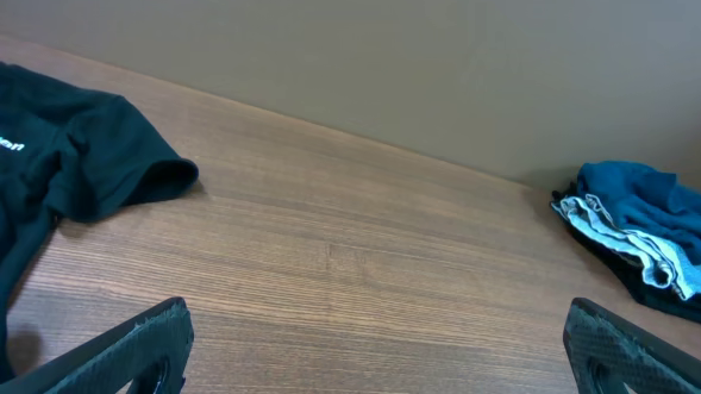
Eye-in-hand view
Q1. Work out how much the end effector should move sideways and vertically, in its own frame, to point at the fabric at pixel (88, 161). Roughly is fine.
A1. Move 26 centimeters left and 6 centimeters down.

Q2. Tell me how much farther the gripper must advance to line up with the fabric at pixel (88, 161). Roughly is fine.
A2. 25 centimeters along the approach axis.

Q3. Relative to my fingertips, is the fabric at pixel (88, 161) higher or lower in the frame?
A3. The fabric at pixel (88, 161) is higher in the frame.

